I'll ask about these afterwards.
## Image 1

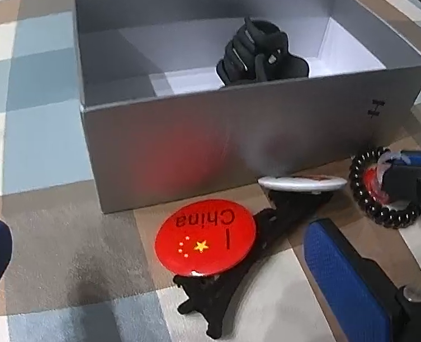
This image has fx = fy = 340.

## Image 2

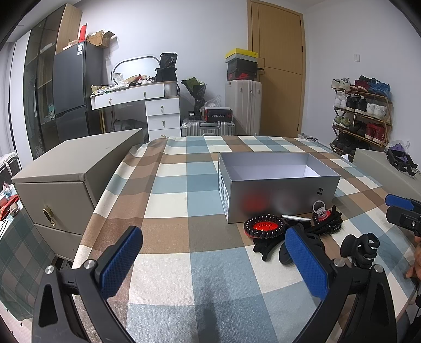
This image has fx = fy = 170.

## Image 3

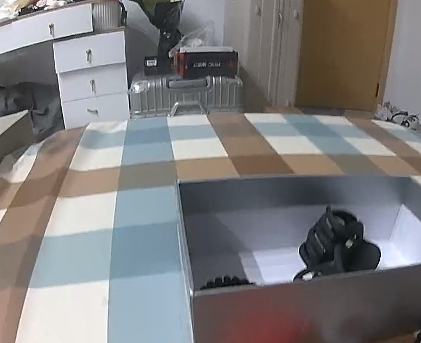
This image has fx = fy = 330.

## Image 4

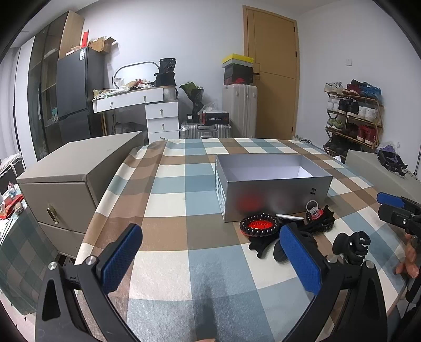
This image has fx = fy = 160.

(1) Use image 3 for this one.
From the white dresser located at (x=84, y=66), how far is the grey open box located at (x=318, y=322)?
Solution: 157.4cm
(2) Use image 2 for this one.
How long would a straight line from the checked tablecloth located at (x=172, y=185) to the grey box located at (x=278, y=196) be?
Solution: 18.7cm
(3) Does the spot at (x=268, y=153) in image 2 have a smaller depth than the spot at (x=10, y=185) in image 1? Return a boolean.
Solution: False
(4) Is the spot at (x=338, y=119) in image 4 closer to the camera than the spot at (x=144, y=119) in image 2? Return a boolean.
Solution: True
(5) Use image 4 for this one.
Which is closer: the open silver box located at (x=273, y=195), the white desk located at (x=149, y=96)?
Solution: The open silver box
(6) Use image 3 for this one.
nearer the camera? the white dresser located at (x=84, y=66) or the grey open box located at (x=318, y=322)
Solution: The grey open box
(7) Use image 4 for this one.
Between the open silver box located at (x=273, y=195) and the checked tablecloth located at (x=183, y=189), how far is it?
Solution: 15.9cm
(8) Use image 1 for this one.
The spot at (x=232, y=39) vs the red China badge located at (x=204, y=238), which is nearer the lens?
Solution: The red China badge located at (x=204, y=238)
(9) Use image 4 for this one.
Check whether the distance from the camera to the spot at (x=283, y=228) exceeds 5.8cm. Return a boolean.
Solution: True
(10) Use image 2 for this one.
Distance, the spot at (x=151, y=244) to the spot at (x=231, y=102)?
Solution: 175.9cm
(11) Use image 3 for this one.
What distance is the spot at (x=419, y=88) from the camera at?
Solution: 186.8cm
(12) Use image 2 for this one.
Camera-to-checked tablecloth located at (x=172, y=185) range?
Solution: 30.3cm
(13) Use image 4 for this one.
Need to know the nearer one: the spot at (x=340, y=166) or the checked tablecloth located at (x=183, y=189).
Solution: The checked tablecloth located at (x=183, y=189)
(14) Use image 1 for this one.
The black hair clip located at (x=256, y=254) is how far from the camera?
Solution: 14.2cm
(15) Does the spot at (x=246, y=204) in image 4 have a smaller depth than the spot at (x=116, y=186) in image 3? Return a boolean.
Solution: True
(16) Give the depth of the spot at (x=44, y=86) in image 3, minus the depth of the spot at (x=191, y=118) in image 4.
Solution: 29.2cm
